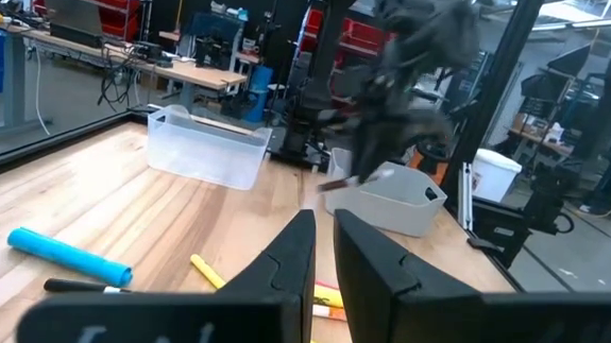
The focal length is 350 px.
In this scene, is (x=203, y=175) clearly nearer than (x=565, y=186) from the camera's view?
Yes

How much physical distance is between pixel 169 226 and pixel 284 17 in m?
3.916

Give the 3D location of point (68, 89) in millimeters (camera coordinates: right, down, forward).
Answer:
(-2292, -791, 3220)

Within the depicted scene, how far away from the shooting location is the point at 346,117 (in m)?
0.467

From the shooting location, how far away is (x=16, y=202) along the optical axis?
373 millimetres

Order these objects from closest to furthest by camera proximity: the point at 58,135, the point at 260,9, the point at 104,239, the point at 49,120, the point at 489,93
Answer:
1. the point at 104,239
2. the point at 58,135
3. the point at 489,93
4. the point at 49,120
5. the point at 260,9

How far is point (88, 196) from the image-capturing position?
0.425 metres

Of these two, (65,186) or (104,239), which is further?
(65,186)

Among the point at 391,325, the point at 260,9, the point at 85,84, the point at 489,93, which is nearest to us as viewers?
the point at 391,325

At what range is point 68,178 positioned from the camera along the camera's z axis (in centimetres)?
44.8

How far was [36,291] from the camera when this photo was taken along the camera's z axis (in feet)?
0.905

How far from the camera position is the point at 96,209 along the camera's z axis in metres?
0.403

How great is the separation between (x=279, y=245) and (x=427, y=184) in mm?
619

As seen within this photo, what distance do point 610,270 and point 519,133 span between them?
153.9cm

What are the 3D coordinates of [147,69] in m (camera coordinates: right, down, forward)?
(-0.867, -0.559, 1.842)

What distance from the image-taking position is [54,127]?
241.7cm

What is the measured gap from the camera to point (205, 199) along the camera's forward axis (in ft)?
1.658

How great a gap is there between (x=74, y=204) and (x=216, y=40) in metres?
2.361

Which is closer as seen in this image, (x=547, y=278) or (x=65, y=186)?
(x=65, y=186)

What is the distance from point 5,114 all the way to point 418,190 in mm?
2896

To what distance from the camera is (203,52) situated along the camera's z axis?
2495 mm

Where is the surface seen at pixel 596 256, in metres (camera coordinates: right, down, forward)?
(2.634, 0.769, 3.177)

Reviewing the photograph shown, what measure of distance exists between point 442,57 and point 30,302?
1.532ft
